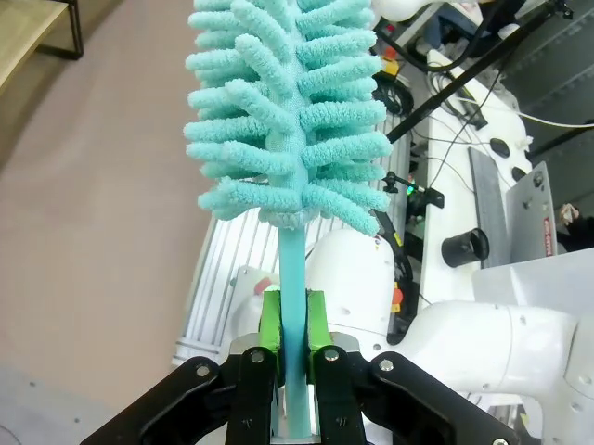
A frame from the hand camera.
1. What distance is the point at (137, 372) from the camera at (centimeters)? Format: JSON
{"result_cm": 46.1}
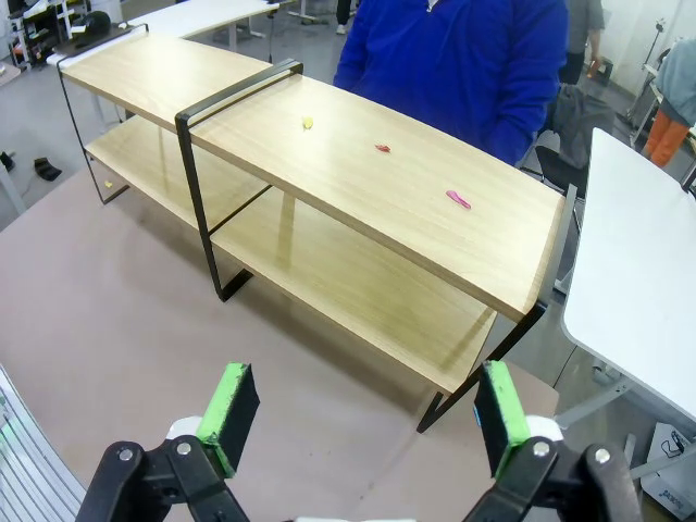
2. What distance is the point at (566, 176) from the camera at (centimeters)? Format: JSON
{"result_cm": 170.3}
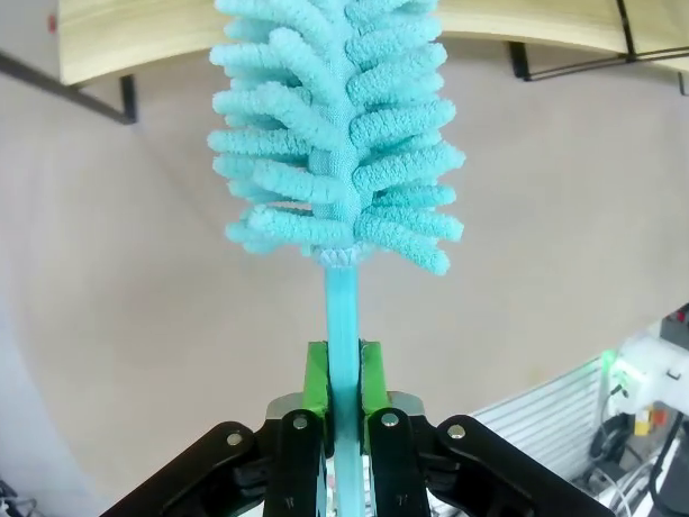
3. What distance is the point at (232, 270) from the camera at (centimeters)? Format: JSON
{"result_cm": 36.5}
